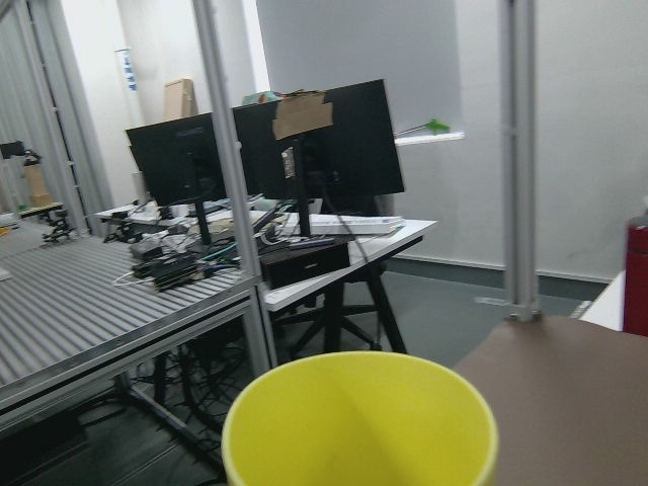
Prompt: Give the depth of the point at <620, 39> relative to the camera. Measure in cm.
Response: 199.1 cm from the camera.

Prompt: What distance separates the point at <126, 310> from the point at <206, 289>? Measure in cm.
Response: Best guess: 16.6 cm.

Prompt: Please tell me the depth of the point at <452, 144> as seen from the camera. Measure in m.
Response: Roughly 2.681 m from the viewpoint.

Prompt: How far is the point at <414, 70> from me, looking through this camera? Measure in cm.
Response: About 278.5 cm.

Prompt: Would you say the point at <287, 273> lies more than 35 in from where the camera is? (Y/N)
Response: Y

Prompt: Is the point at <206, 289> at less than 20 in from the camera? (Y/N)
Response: N

